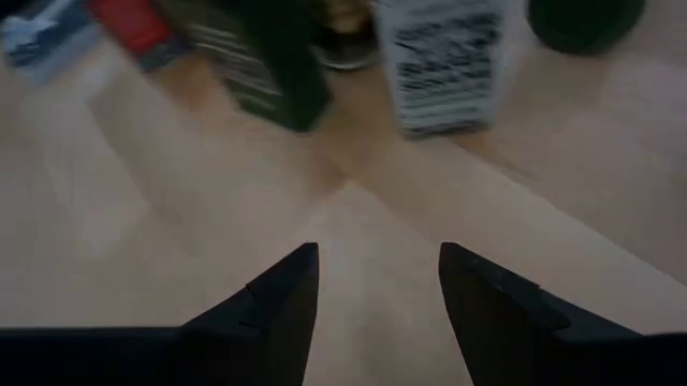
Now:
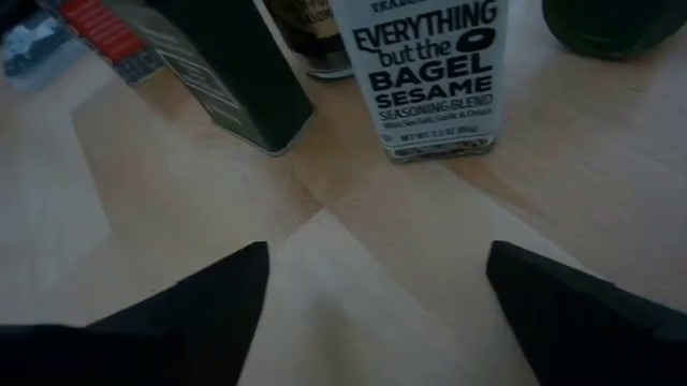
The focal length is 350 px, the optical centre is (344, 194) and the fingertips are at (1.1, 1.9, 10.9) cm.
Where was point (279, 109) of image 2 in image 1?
[307, 95]
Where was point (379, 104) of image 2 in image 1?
[402, 89]
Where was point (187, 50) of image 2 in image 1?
[240, 45]
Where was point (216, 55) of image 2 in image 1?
[270, 48]
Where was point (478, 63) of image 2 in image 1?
[484, 56]
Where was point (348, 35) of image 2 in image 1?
[387, 33]
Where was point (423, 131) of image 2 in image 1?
[436, 111]
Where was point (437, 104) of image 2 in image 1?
[449, 89]
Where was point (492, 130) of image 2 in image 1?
[490, 111]
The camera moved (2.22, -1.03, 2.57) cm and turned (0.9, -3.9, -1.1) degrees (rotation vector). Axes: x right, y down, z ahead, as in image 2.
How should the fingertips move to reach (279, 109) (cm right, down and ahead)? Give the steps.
Same point in image 1: (307, 95)
Lens distortion: small
With the camera's turn undone = (307, 95) rotated by (-0.9, 3.9, 1.1) degrees = (333, 101)
Parallax in x = 333 - 279 = 54 px
Pixels from centre = 333 - 344 = -11 px
Depth = (focal length · move right - pixels from centre · move ahead) / parallax = (350 · 2.22 - (-11) · 2.57) / 54 = (777 - (-28.27)) / 54 = 805.27 / 54 = 14.9 cm
Right of the camera = (x - centre x) · depth / focal length = (279 - 344) · 14.9 / 350 = -2.8 cm
Down from the camera = (y - centre y) · depth / focal length = (109 - 194) · 14.9 / 350 = -3.6 cm
From the fingertips = (right, down, depth) - fingertips = (-2.8, -3.6, 14.9) - (1.1, 1.9, 10.9) = (-3.9, -5.5, 4.0) cm
Is that point where the fingertips would close? no
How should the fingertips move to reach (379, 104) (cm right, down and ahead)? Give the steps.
Same point in image 1: (402, 89)
Lens distortion: small
With the camera's turn undone = (402, 89) rotated by (-0.9, 3.9, 1.1) degrees = (428, 95)
Parallax in x = 428 - 379 = 49 px
Pixels from centre = 428 - 344 = 84 px
Depth = (focal length · move right - pixels from centre · move ahead) / parallax = (350 · 2.22 - 84 · 2.57) / 49 = (777 - 215.88) / 49 = 561.12 / 49 = 11.5 cm
Right of the camera = (x - centre x) · depth / focal length = (379 - 344) · 11.5 / 350 = 1.1 cm
Down from the camera = (y - centre y) · depth / focal length = (104 - 194) · 11.5 / 350 = -3.0 cm
From the fingertips = (right, down, depth) - fingertips = (1.1, -3.0, 11.5) - (1.1, 1.9, 10.9) = (0.0, -4.9, 0.6) cm
Is that point where the fingertips would close? no
